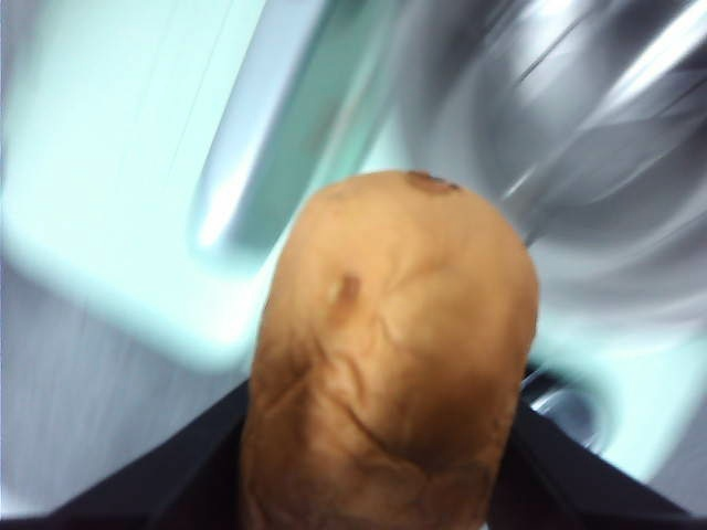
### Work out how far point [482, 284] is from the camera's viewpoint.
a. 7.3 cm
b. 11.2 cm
a

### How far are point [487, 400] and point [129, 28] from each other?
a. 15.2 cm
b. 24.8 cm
b

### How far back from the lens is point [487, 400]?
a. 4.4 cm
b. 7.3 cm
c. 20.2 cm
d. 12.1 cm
b

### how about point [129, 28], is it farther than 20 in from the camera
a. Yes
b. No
b

